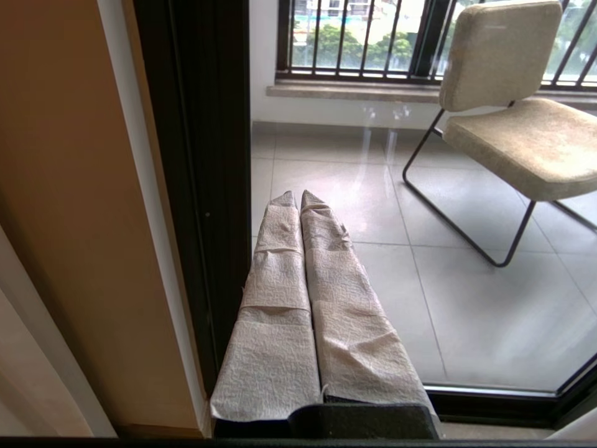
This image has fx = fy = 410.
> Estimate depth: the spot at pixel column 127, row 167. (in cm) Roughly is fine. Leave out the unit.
45
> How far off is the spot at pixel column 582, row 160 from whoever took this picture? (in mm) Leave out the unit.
1421
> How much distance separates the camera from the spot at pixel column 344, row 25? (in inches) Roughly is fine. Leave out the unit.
72
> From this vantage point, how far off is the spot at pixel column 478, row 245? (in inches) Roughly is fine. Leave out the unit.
63
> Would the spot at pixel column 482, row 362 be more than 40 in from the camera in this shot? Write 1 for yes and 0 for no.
1
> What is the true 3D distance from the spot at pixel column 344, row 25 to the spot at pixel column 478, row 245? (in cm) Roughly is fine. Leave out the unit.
109
